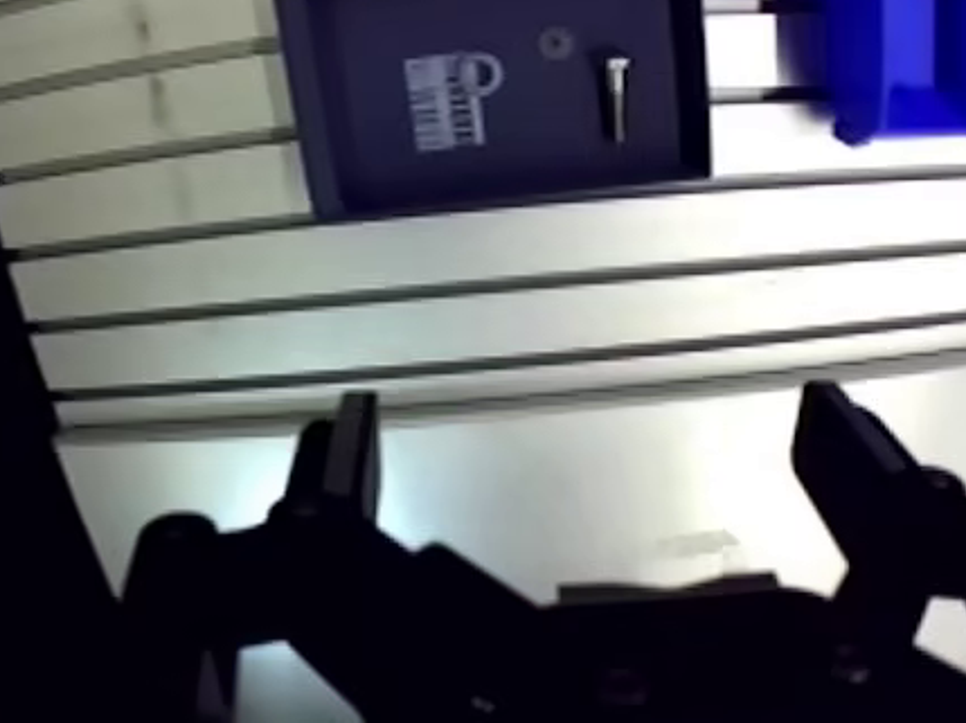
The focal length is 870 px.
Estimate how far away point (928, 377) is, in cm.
50.1
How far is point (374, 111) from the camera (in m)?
0.45
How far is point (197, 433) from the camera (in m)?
0.53
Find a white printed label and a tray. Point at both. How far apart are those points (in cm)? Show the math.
White printed label: pixel (446, 97), depth ≈ 44.1 cm
Tray: pixel (316, 122), depth ≈ 42.6 cm
Difference across the image ≈ 6.8 cm
Depth difference = 44.1 - 42.6 = 1.5 cm
Straight-line distance = √(difference across the image² + depth difference²) = √(6.8² + 1.5²) = 7.0 cm
